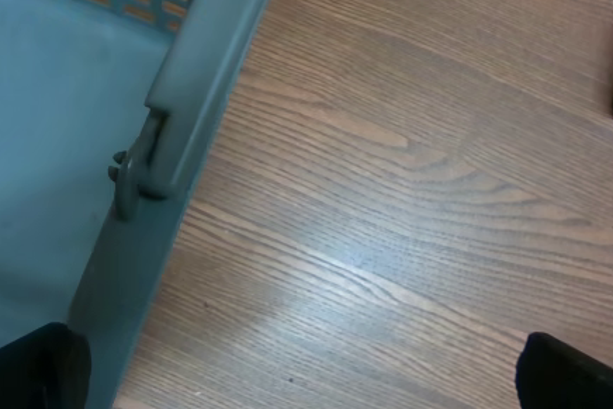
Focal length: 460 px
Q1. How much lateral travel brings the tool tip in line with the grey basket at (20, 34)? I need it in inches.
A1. 9.1 inches left, more or less.

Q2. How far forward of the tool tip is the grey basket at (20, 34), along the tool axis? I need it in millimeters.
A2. About 326 millimeters along the axis.

